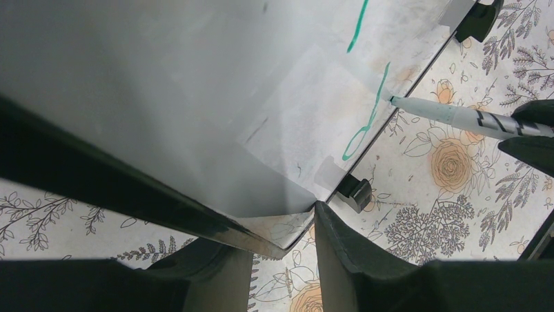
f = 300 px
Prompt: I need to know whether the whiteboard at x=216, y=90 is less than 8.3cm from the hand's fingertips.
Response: No

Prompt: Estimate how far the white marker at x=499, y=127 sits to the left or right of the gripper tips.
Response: 8.9cm right

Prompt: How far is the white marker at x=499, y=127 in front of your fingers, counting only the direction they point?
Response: 1.0cm

